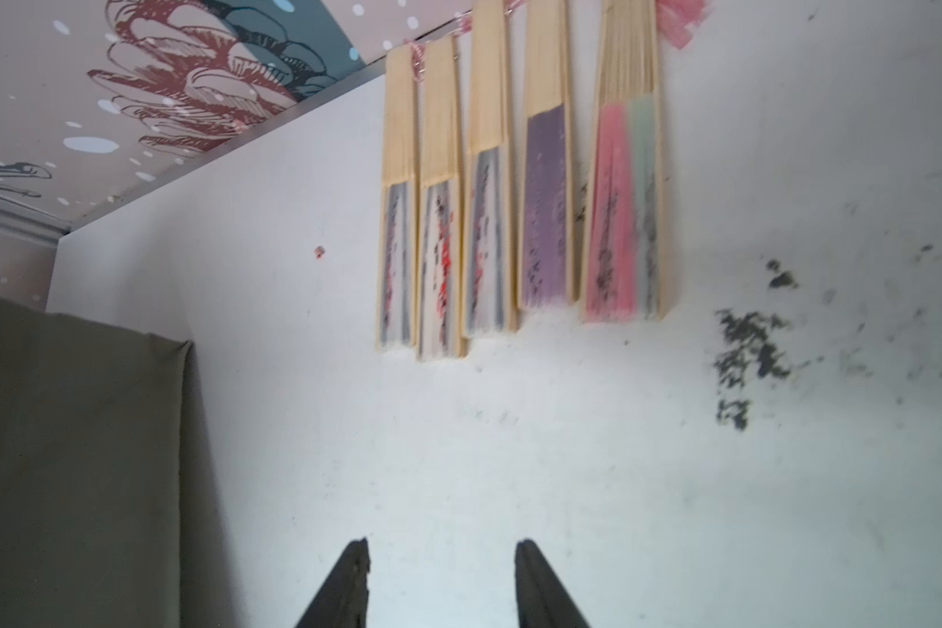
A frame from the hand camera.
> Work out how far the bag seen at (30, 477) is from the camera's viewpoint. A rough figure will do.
24 cm.
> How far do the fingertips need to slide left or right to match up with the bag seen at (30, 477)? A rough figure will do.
Left 25 cm.
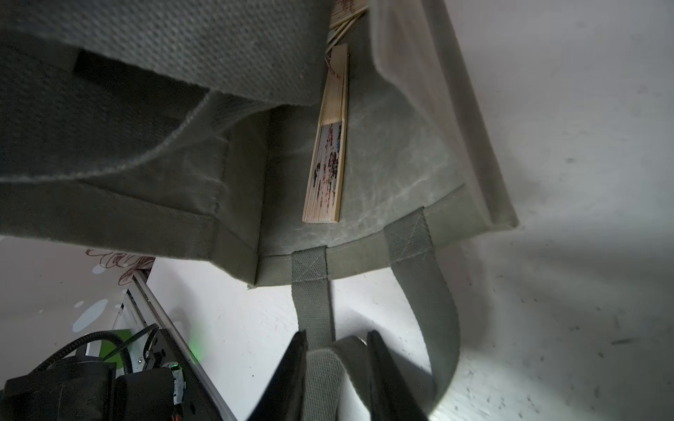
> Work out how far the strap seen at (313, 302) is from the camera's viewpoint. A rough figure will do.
22 cm.
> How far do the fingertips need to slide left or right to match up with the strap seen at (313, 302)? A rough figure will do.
Left 2 cm.
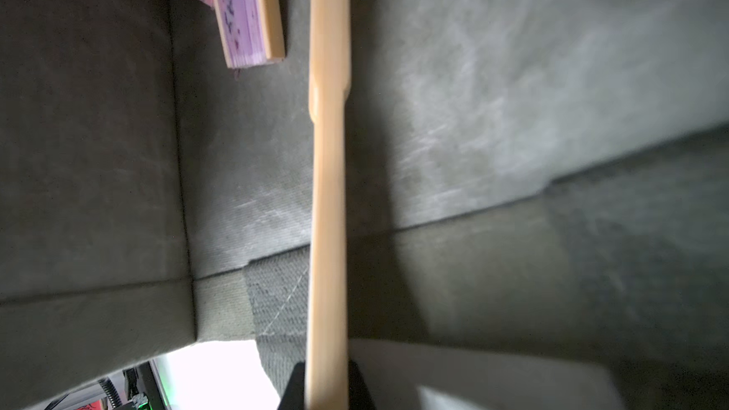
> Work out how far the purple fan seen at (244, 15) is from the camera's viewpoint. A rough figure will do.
10 cm.
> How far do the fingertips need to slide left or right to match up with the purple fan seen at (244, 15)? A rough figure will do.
Left 3 cm.
